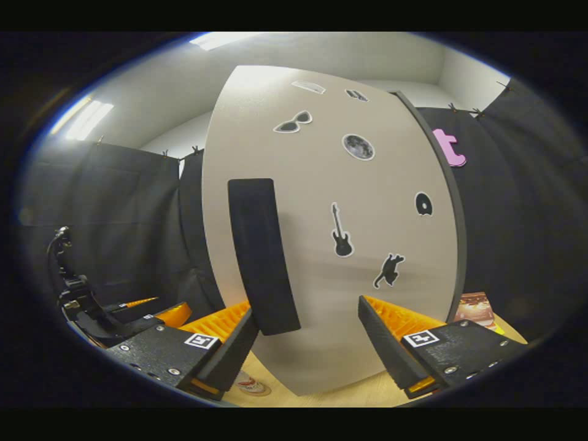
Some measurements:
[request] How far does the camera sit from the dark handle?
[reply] 12.1 centimetres
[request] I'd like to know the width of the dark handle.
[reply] 3.1 centimetres
